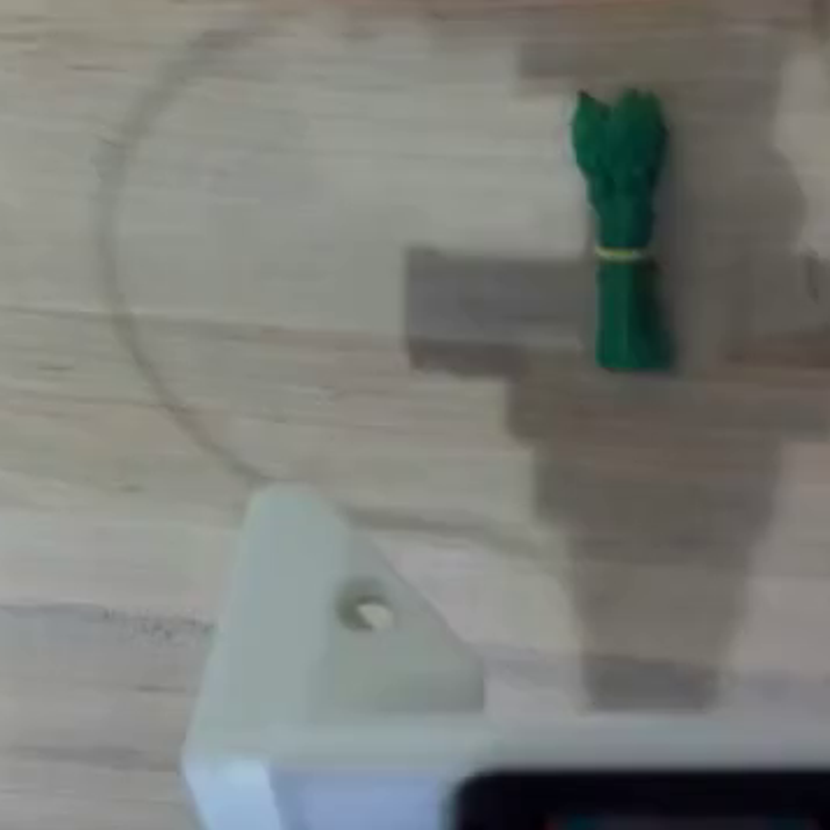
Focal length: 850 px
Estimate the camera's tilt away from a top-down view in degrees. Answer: ~14°
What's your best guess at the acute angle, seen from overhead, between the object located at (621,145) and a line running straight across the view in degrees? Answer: ~83°
